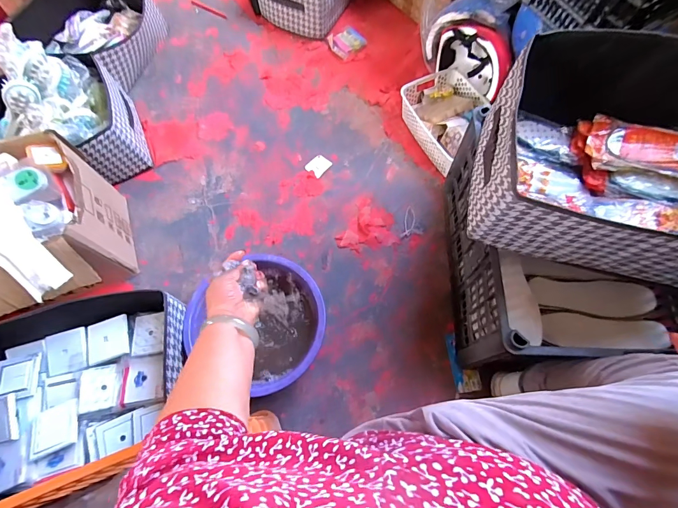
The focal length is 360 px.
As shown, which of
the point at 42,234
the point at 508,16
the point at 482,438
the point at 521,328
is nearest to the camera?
the point at 482,438

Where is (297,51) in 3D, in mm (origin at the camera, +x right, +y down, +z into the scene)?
(-141, -699, 1229)

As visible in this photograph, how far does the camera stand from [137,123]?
1098 millimetres

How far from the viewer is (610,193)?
63.7cm

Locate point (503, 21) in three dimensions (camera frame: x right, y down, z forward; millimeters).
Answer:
(448, -632, 971)

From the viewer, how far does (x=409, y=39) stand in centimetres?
122.6

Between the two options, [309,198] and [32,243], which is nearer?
[32,243]

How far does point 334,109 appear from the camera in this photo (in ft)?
3.645

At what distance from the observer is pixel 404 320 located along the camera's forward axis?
838 mm

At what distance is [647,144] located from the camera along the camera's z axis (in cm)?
62.7

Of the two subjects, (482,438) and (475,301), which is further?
(475,301)

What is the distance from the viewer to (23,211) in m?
0.664

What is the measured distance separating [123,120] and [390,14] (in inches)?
38.45

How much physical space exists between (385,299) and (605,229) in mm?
496

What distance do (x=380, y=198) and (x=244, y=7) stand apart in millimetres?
975

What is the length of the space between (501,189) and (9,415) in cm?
96.4

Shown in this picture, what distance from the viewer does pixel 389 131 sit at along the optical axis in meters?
1.072

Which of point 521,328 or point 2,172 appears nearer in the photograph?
point 521,328

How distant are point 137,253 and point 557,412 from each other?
96.5 cm

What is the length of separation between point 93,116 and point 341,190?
678 millimetres

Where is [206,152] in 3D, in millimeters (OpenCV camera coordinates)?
(-396, -303, 1064)

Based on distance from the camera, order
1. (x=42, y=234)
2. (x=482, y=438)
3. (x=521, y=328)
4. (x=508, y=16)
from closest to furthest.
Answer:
(x=482, y=438), (x=521, y=328), (x=42, y=234), (x=508, y=16)

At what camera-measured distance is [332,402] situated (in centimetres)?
78.2
